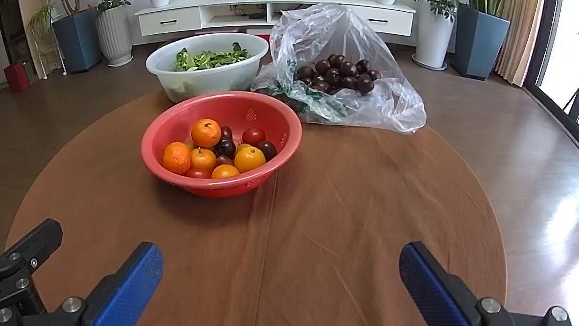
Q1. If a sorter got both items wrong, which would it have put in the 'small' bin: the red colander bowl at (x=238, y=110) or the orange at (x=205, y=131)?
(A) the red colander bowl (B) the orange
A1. (A)

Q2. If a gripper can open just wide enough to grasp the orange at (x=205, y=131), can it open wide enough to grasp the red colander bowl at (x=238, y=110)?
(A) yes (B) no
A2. (B)

